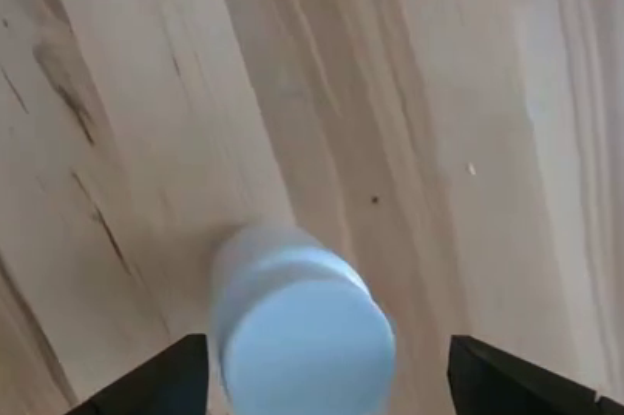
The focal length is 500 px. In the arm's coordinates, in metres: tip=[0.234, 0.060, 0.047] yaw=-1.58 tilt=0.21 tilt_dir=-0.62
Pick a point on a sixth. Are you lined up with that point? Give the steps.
Sixth: at (298, 347)
Where the gripper would land: (336, 352)
Gap right in the picture ≈ -0.010 m
Gap up in the picture ≈ 0.006 m
Picture right, in the arm's axes = (cos(yaw), sin(yaw)) = (cos(-1.58), sin(-1.58)) = (-0.009, -1.000)
Picture up, in the arm's axes = (-sin(yaw), cos(yaw)) = (1.000, -0.009)
Move = gap right * picture right + gap up * picture up = -0.010 * (-0.009, -1.000) + 0.006 * (1.000, -0.009) = (0.006, 0.010) m
Target = tip + move = (0.234, 0.060) + (0.006, 0.010) = (0.240, 0.070) m
Distance to move = sqrt(0.006^2 + 0.010^2) = 0.012 m
Lined up (within 0.02 m)? 0.012 < 0.02, so yes
